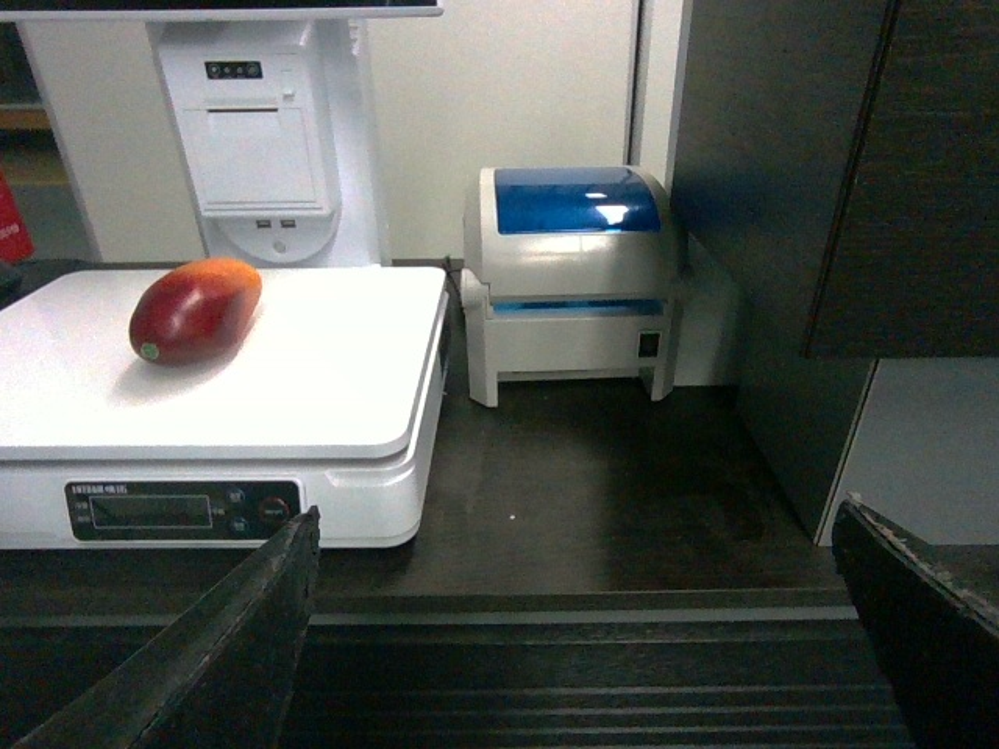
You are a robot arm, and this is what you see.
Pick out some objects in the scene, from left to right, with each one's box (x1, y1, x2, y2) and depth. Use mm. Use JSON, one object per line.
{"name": "red mango", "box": [130, 257, 262, 365], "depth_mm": 391}
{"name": "white wall-mounted device", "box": [158, 20, 387, 267], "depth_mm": 549}
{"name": "white machine with blue lid", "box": [462, 167, 687, 407], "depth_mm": 479}
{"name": "dark gray cabinet", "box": [673, 0, 999, 357], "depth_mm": 236}

